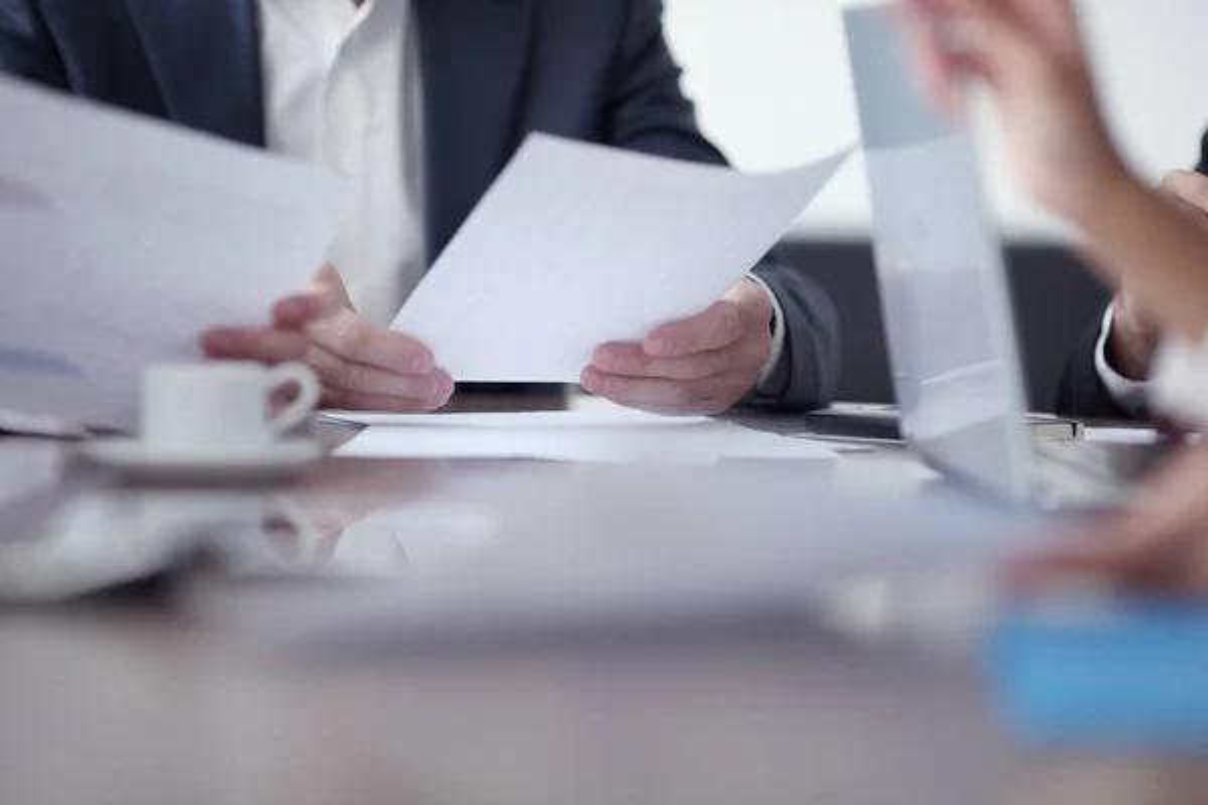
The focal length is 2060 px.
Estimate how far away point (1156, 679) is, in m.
0.653
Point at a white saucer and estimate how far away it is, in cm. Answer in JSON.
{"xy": [204, 461], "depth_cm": 99.2}
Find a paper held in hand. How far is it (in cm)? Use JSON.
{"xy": [594, 256], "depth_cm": 119.5}
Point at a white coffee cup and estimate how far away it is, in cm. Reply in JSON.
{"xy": [222, 405], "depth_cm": 104.1}
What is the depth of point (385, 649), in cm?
70.6
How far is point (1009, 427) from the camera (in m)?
0.913
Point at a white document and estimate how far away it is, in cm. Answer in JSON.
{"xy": [570, 439], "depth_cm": 120.7}
